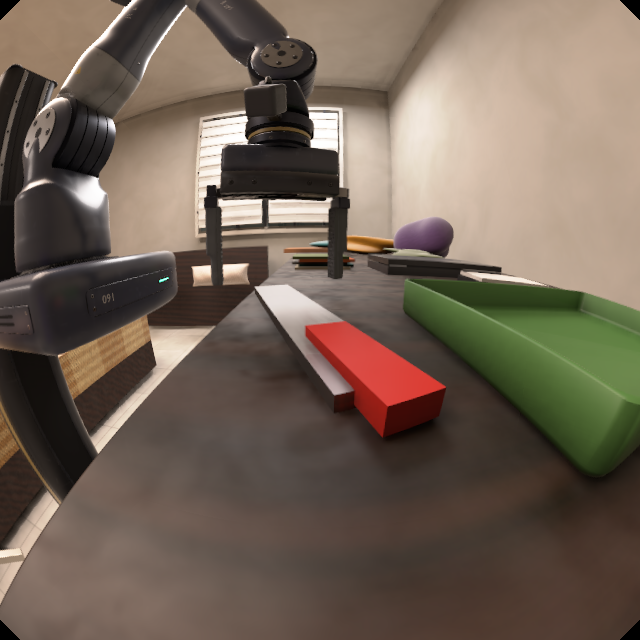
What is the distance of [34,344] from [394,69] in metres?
3.072

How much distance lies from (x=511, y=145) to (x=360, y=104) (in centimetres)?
217.1

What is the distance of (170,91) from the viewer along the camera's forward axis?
69.50 inches

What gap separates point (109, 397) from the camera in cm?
110.0

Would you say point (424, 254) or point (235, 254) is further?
point (235, 254)

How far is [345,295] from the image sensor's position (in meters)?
0.294

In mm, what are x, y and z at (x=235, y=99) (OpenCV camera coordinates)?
(-934, -2436, 2099)

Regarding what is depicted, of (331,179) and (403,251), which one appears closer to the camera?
(331,179)

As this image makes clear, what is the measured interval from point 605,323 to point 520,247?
887mm

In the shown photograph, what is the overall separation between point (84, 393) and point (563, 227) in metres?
2.143

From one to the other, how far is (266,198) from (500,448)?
271 millimetres

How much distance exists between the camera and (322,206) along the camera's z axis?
7.917 ft

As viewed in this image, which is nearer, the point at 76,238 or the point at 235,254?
the point at 76,238

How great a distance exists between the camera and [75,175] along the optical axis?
7.29 inches

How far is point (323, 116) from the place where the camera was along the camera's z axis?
2.127 meters

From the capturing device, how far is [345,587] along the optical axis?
0.104ft

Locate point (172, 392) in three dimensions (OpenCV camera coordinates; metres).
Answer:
(-0.063, 0.031, 0.098)

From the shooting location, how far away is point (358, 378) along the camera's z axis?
8.7 cm

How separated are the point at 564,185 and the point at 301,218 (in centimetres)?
221.6

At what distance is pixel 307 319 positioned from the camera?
6.88 inches

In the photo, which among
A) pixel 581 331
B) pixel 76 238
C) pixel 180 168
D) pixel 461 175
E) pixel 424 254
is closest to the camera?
pixel 581 331

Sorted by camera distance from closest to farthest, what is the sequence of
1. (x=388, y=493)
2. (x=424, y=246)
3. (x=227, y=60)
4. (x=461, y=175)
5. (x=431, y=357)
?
(x=388, y=493) < (x=431, y=357) < (x=424, y=246) < (x=461, y=175) < (x=227, y=60)

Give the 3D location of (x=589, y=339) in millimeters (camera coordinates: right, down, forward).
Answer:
(226, 16, 139)
